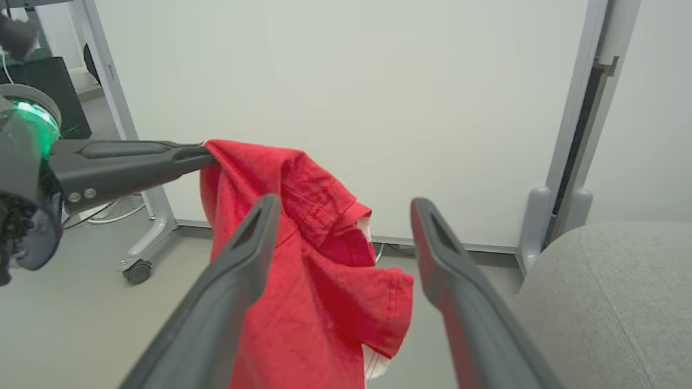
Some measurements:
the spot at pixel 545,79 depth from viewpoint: 59.0 centimeters
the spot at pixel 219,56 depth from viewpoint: 69.0 centimeters
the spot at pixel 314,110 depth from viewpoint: 71.0 centimeters
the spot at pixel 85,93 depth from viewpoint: 228.1 centimeters
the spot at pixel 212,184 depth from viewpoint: 19.3 centimeters
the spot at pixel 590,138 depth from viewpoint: 62.5 centimeters
